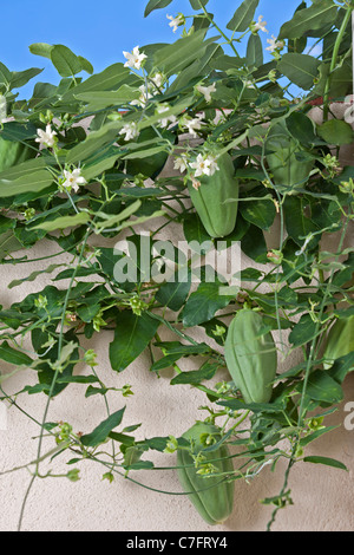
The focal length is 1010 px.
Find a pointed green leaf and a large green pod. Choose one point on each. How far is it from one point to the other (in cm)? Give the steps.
Pointed green leaf: at (131, 338), depth ≈ 108.2 cm
Large green pod: at (207, 487), depth ≈ 105.0 cm
Difference across the image ≈ 17.3 cm
Depth difference = 108.2 - 105.0 = 3.2 cm
Total distance = √(difference across the image² + depth difference²) = √(17.3² + 3.2²) = 17.6 cm
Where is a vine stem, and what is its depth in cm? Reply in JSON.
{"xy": [56, 372], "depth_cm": 93.5}
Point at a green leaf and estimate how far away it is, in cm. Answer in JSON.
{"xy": [109, 97], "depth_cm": 97.9}
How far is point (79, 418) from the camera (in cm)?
111.9
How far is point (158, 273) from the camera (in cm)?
111.1
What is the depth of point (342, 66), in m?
1.103
